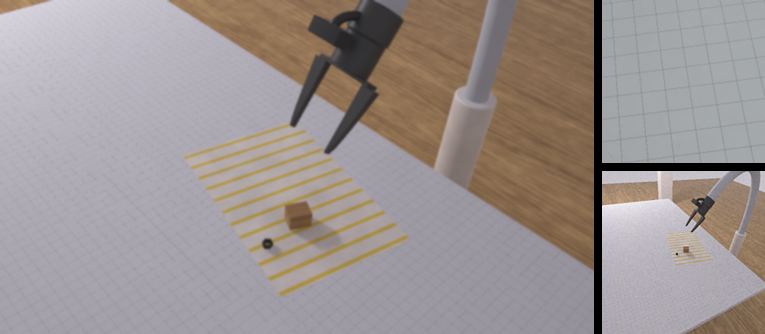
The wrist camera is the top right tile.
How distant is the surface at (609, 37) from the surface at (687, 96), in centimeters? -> 8.4 centimeters
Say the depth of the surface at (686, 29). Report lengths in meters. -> 0.408 meters
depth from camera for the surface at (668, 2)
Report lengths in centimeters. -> 42.4 centimeters
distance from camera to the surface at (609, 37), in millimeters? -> 408 millimeters
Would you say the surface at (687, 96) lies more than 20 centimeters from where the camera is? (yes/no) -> yes
